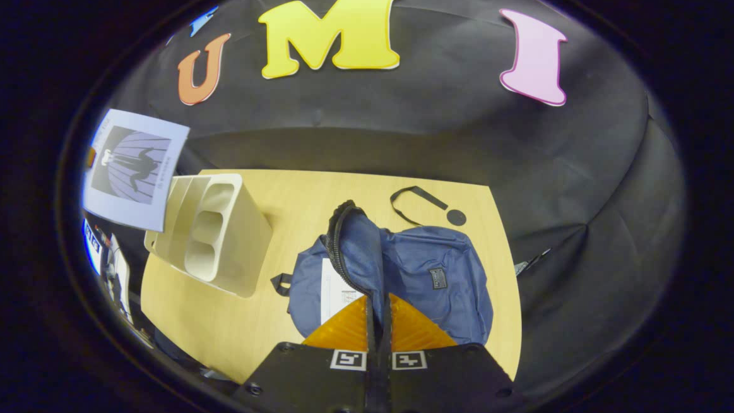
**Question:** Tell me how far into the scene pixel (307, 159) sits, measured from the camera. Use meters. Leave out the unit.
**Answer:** 0.646

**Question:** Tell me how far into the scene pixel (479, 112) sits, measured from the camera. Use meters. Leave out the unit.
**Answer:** 0.384

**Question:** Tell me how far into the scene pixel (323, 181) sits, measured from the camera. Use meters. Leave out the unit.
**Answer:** 0.644

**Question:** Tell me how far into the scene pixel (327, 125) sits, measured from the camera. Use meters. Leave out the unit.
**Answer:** 0.514

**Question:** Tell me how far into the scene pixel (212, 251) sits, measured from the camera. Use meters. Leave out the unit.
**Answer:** 0.325

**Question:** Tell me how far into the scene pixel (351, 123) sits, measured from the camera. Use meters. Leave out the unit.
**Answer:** 0.497

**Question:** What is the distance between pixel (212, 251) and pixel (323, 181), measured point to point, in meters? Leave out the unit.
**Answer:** 0.410

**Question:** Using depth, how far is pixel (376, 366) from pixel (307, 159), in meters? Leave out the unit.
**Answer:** 0.667

